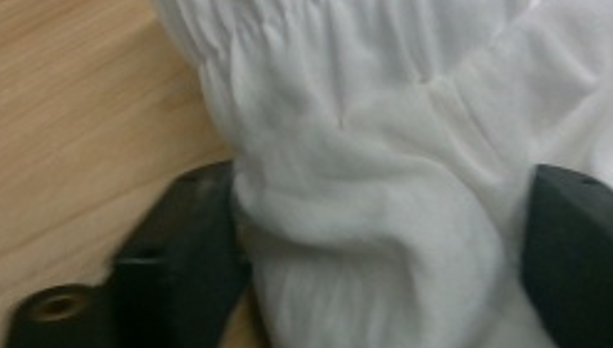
So how far away from us is the cloth near <366, 28> in this picture?

The cloth near <366, 28> sits about 10.8 cm away.

Please compute the straight-line distance between the spot at pixel <462, 11> and the cloth near <366, 28>.

My estimate is 2.2 cm.

Please report how much more distance separates the camera from the spot at pixel <73, 45> than from the spot at pixel <276, 1>.

Depth difference is 2.7 cm.

I'd like the distance from the camera to the spot at pixel <413, 172>.

Approximately 10.1 cm.

Calculate the distance from the spot at pixel <261, 98> to the spot at pixel <73, 45>.

Best guess: 5.6 cm.

What's the range from the camera to the spot at pixel <462, 11>?

11.3 cm, roughly.

Checking: how far is the spot at pixel <261, 98> from my camera right now?

Roughly 10.8 cm from the viewpoint.

